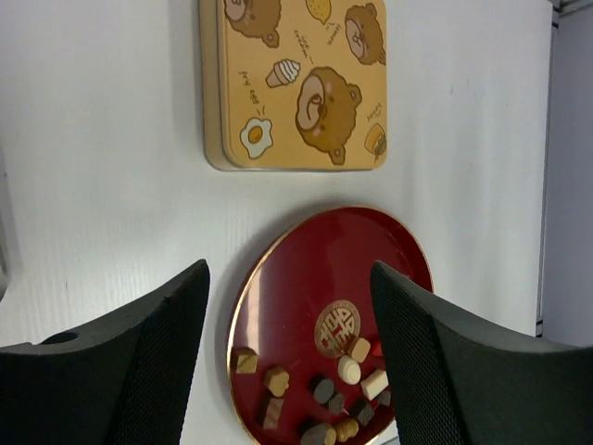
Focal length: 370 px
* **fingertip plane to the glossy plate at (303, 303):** 113 mm
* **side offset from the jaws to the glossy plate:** 11 mm right
